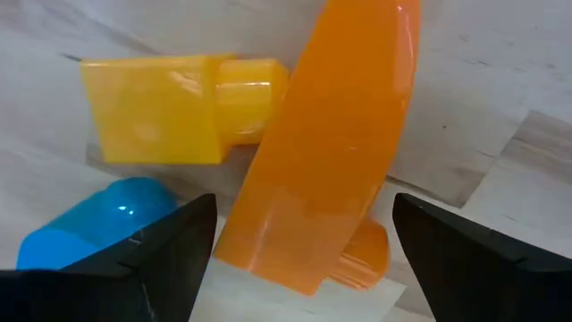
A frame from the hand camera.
In the gripper's own coordinates, how far up or down is the orange block at 324,156 from its approach axis? Answer in cm.

To bring the jaws onto the orange block at 324,156 vertically in the wrist view, the gripper should travel 2.7 centimetres up.

In end-effector terms, how much left/right and up/down until the tool tip points at the yellow block at 181,106? Answer in cm.

The in-plane displacement between the gripper axis and the yellow block at 181,106 amounts to 4.0 centimetres to the left and 4.0 centimetres up.

How far across, left or right, is the orange block at 324,156 from the jaws? Answer in cm.

The lateral offset of the orange block at 324,156 from the gripper fingertips is 0.1 centimetres to the right.

The yellow block at 181,106 is how far from the camera? Answer in cm.

The camera's distance to the yellow block at 181,106 comes out to 8.5 centimetres.

